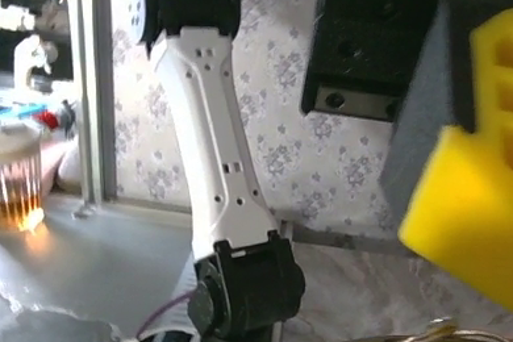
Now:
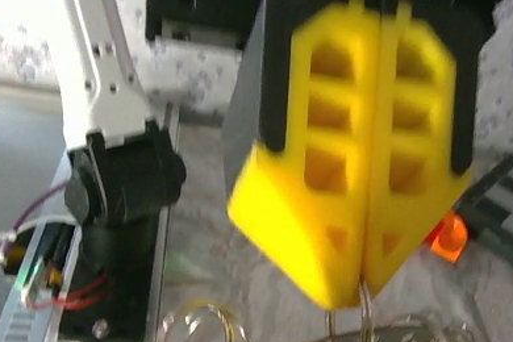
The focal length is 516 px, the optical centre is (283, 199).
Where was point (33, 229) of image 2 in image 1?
[153, 337]
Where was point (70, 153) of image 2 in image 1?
[196, 263]
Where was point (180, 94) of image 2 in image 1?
[294, 212]
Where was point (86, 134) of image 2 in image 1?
[213, 244]
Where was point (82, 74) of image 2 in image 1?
[212, 189]
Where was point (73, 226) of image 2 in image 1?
[190, 336]
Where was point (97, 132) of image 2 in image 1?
[225, 241]
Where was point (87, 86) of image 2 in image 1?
[216, 199]
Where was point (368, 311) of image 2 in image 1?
moved
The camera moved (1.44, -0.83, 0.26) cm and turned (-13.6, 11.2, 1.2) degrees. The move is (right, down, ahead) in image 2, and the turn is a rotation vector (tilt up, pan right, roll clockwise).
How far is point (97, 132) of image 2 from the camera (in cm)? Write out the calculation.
Match in image 1: (225, 241)
Lens distortion: small
With the camera's turn undone = (225, 241) rotated by (13.6, -11.2, -1.2) degrees = (117, 119)
Disparity in x = 117 − 97 = 20 px
Pixels from centre = 117 − 283 = -166 px
Depth = (focal length × move right − pixels from centre × move ahead) / disparity = (516 × 1.44 − (-166) × 0.26) / 20 = (743.04 − (-43.16)) / 20 = 786.2 / 20 = 39.3 cm
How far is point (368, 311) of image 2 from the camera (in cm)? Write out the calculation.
Match in image 1: it moved, so can't triangulate
Depth ≈ 11.2 cm
